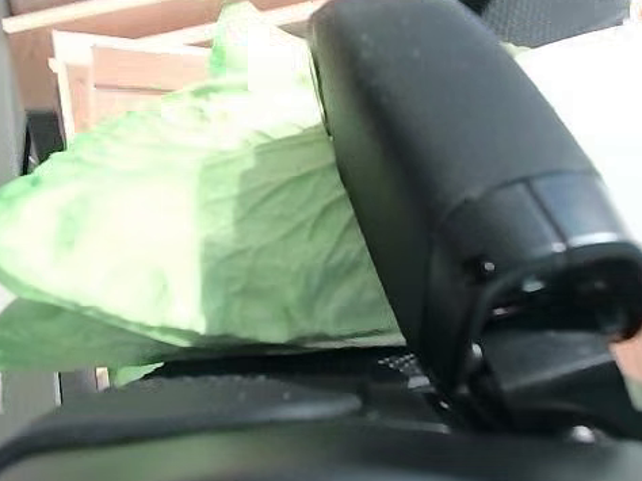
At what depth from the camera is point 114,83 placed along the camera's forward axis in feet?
1.426

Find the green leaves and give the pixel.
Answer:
(174, 228)

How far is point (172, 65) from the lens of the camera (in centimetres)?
44.5

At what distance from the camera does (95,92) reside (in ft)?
1.424

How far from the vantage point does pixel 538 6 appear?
0.539 ft

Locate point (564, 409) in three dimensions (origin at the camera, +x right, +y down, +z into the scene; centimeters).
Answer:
(3.1, 2.2, 5.3)

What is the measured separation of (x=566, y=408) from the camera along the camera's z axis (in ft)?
0.174

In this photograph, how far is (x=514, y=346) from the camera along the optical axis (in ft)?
0.184

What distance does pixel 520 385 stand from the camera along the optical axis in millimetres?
53

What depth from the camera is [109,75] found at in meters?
0.426

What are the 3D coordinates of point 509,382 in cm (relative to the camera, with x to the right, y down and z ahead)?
(2.4, 1.8, 5.3)
